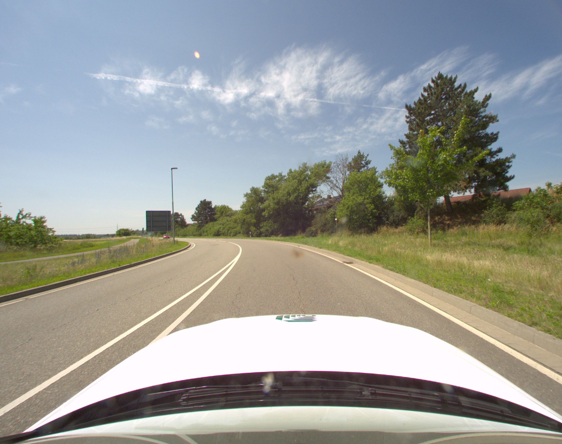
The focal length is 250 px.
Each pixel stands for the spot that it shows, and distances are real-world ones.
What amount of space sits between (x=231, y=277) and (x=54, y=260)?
19.8 m

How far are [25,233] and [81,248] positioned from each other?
4924 millimetres

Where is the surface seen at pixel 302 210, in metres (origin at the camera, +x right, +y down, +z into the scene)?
(3.55, -1.90, 39.76)

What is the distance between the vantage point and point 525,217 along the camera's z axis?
1248cm

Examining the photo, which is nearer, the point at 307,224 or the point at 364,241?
the point at 364,241

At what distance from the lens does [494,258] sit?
621 cm

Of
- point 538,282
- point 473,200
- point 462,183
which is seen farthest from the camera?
point 473,200

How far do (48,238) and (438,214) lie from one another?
128 feet

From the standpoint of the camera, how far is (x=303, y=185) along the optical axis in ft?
125

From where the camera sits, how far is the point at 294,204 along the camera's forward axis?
36.7 meters

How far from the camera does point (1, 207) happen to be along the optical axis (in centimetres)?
2743

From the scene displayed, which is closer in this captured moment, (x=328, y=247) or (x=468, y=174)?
(x=328, y=247)

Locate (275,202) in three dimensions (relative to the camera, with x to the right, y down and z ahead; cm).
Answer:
(-74, -293, 3687)

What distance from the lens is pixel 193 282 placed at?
7.08m

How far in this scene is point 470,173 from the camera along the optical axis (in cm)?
1773

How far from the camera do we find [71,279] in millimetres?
8755

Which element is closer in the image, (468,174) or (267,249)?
(267,249)

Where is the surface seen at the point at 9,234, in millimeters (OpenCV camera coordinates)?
(-26470, 1231, 25439)

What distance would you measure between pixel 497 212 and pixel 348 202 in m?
11.7

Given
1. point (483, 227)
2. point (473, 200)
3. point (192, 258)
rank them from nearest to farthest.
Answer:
point (192, 258) → point (483, 227) → point (473, 200)

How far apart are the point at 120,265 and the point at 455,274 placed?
12.8 meters

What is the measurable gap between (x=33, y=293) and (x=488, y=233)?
2073 cm

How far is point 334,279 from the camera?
21.9 ft
